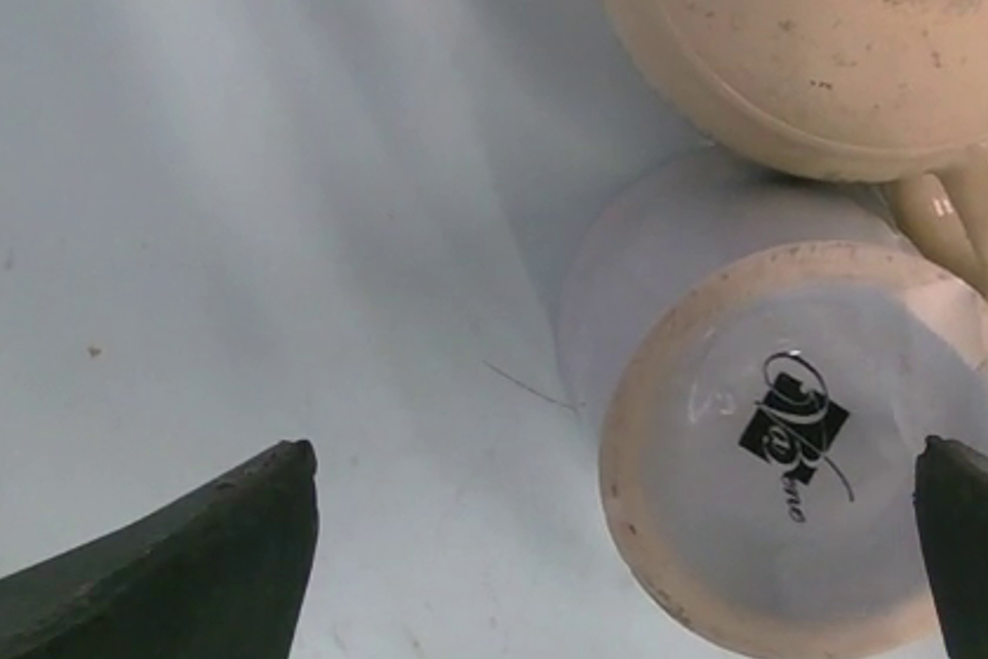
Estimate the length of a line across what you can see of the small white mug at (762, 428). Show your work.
Real size: about 6.3 cm
Opposite edges: (631, 567), (923, 260)
Size in the image = sqrt((923 - 631)^2 + (567 - 260)^2) = 424 px
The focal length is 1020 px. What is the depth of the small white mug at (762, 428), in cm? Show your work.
Distance = focal length * real size / size in the image = 1020 * 6.3 / 424 = 15.2 cm
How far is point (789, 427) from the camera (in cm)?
15.2
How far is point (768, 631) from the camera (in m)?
0.16
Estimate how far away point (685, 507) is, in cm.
15.6
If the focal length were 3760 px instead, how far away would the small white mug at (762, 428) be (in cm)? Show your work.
Distance = focal length * real size / size in the image = 3760 * 6.3 / 424 = 55.9 cm
